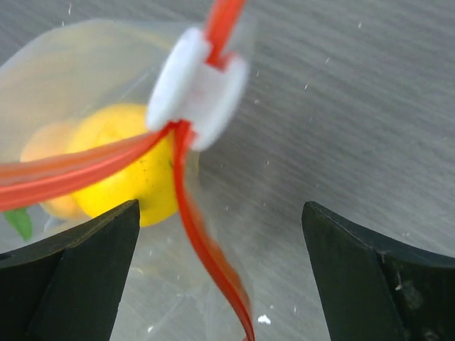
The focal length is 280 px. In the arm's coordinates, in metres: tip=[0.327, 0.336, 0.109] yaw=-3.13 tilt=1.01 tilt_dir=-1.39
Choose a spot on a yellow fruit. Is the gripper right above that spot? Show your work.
Yellow fruit: at (146, 181)
Where the gripper would land: (249, 206)
Offset right in the picture ≈ -0.042 m
Offset up in the picture ≈ 0.013 m
Picture right, in the arm's axes = (cos(yaw), sin(yaw)) = (cos(-3.13), sin(-3.13)) = (-1.000, -0.012)
Picture up, in the arm's axes = (-sin(yaw), cos(yaw)) = (0.012, -1.000)
Move = offset right · picture right + offset up · picture up = -0.042 · (-1.000, -0.012) + 0.013 · (0.012, -1.000) = (0.042, -0.012) m
New position = tip + move = (0.327, 0.336) + (0.042, -0.012) = (0.369, 0.324) m
Distance to move = √(0.042² + (-0.012)²) = 0.044 m
Lined up (within 0.02 m)? 0.044 ≥ 0.02, so no
